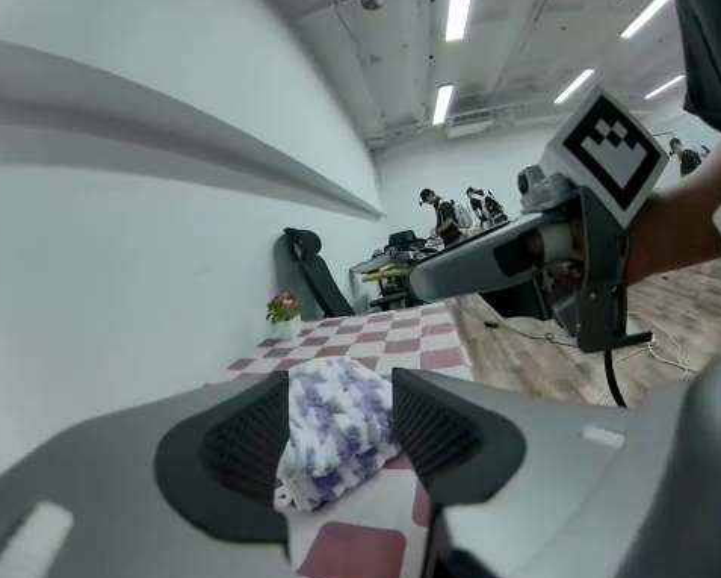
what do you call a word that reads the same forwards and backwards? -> a palindrome
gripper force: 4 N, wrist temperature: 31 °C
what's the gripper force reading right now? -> 4 N
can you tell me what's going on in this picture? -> a gripper is reaching toward a folded purple and white cloth on a checkered table, with another hand-held gripper on the right and people working in the background of a big white room.
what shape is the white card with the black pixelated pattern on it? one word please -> square
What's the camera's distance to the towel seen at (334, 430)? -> about 0.22m
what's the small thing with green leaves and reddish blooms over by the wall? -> it's a small potted plant with flowers.
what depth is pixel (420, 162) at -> about 4.30m
